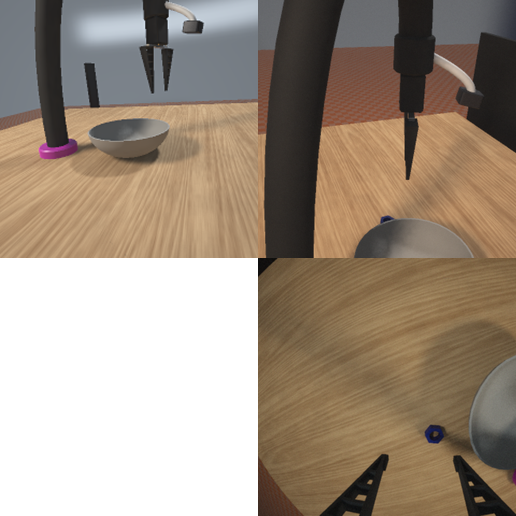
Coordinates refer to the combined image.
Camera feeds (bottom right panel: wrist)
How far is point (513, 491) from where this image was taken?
248 millimetres

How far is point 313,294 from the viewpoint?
24.5 centimetres

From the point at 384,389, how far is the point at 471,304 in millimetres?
182

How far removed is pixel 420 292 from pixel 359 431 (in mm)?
237

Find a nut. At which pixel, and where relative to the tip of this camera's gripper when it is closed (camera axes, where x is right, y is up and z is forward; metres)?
(436,438), offset (0.046, -0.017, 0.106)

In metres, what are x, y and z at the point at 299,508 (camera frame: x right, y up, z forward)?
(-0.286, -0.350, 0.373)

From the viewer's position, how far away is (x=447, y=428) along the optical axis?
9.68 inches

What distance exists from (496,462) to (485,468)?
0.066 meters

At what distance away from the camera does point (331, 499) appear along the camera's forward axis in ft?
1.080

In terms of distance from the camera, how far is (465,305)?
0.677ft

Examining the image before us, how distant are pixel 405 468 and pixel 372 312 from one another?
26.2 cm

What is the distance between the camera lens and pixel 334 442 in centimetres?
28.8

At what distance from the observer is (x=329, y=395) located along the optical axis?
0.890ft

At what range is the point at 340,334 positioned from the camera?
0.249 m

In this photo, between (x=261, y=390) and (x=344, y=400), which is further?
(x=261, y=390)

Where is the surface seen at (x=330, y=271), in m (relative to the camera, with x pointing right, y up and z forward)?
(-0.108, 0.191, 0.233)

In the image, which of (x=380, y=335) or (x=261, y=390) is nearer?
(x=380, y=335)
